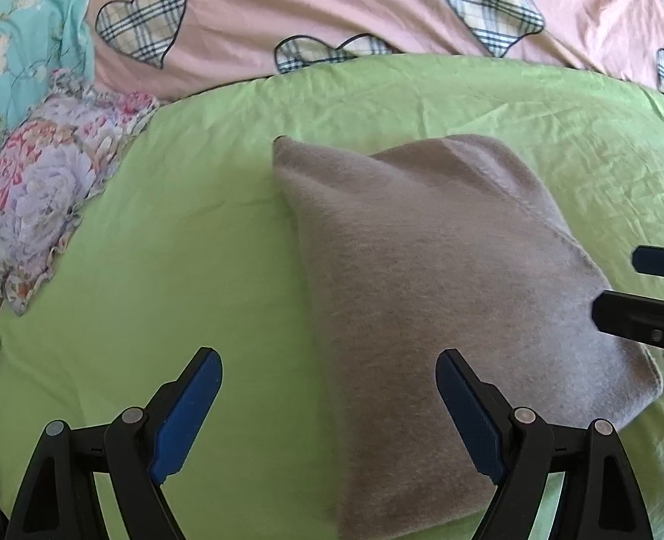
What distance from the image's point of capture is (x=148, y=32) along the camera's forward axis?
0.352m

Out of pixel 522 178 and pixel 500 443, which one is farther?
pixel 522 178

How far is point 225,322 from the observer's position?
0.234 meters

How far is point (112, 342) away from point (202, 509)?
0.567 feet

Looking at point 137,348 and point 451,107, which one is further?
point 451,107

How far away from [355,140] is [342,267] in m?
0.229

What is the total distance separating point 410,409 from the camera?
0.430 ft

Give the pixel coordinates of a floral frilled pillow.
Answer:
(34,187)

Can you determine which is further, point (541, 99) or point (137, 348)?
point (541, 99)

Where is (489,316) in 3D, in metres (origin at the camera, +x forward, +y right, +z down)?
(0.150, 0.084, 0.025)

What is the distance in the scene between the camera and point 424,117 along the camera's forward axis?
0.349 meters

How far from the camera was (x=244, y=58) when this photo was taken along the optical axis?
420 millimetres

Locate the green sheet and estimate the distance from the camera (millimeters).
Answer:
(185, 252), 285 millimeters

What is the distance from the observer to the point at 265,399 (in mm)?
194

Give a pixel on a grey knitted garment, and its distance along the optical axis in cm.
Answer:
(440, 292), 15.4 cm

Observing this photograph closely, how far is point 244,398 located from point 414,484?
0.416 feet

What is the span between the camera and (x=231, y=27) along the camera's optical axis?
367 mm

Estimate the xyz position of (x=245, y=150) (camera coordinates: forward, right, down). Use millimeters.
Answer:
(353, -107, -149)

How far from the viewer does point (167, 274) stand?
0.272 metres

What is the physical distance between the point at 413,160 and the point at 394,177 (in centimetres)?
4.3
